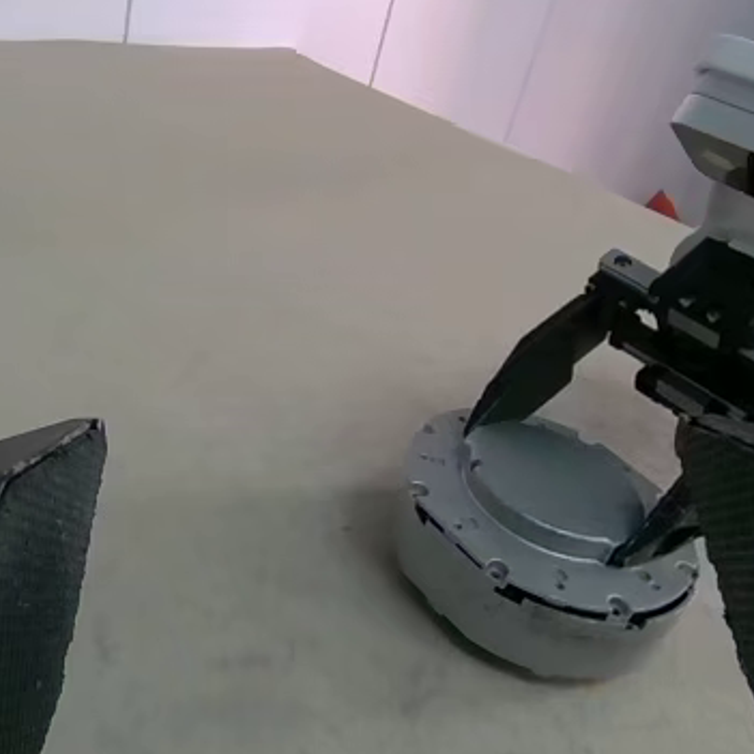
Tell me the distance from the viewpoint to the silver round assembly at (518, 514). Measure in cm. 24.7 cm from the camera.
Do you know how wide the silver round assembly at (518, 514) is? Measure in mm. The silver round assembly at (518, 514): about 85 mm.
